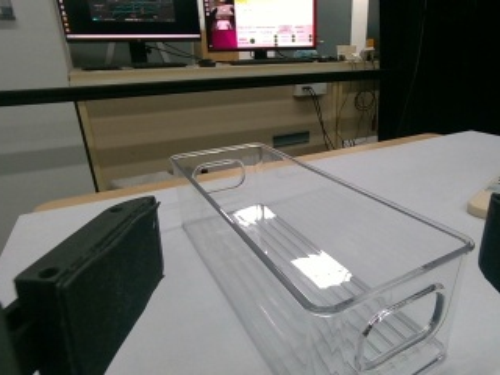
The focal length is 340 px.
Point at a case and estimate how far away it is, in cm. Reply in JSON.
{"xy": [333, 266], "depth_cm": 27.7}
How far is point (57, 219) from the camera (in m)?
0.377
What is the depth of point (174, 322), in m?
0.234
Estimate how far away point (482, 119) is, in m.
1.456
